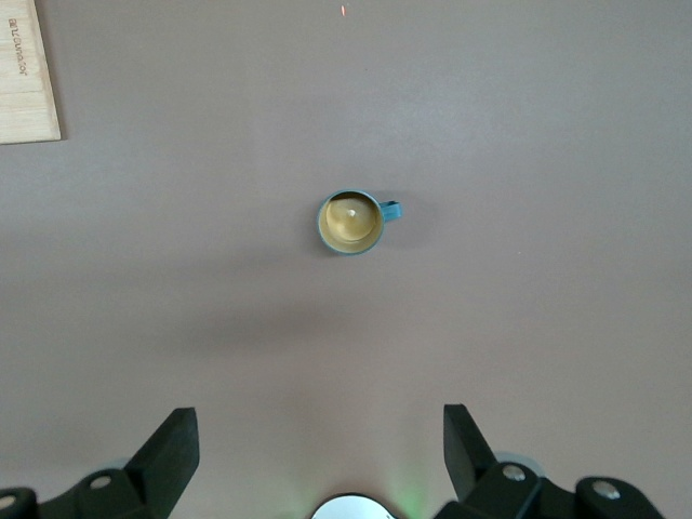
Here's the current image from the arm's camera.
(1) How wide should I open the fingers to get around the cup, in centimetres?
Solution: 9.2 centimeters
